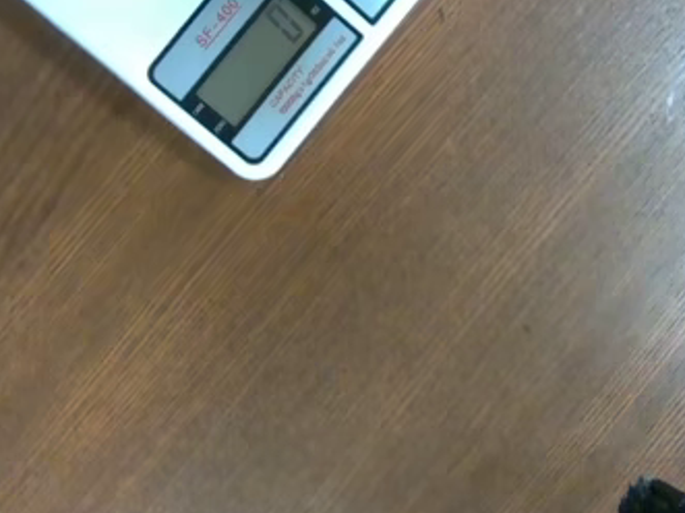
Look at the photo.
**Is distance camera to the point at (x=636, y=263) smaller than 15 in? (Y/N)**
Y

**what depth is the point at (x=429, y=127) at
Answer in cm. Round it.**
approx. 29 cm

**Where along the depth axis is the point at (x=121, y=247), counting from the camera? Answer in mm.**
approx. 276 mm

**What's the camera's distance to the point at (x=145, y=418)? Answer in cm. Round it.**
approx. 28 cm

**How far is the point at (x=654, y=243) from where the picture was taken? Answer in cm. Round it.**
approx. 30 cm

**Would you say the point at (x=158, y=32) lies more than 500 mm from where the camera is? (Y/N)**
N

